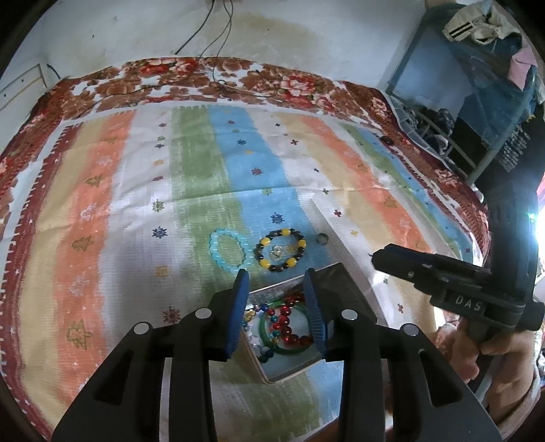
<question>what is distance of the surface at [231, 207] to the camera
A rough figure will do.</question>
<answer>about 34 centimetres</answer>
<question>How far does the striped cloth at [204, 170] lie from the point of view of this shot? A rough figure will do.</question>
<answer>about 37 centimetres</answer>
<question>Say the depth of the shallow metal tray at [336, 277]. A rough figure will do.</question>
<answer>about 24 centimetres</answer>
<question>Let me know the depth of the surface at [189, 74]. A rough figure will do.</question>
<answer>about 66 centimetres</answer>
<question>Looking from the camera, how much further away is the surface at [402, 88] than the surface at [168, 80]? A rough figure will do.</question>
<answer>about 50 centimetres</answer>
<question>From where this photo was taken, how far away is the surface at [312, 112]? A rough figure will do.</question>
<answer>about 75 centimetres</answer>
<question>For my depth test, please say which of the surface at [134, 357] and the surface at [267, 262] is the farther object.</question>
<answer>the surface at [267, 262]</answer>
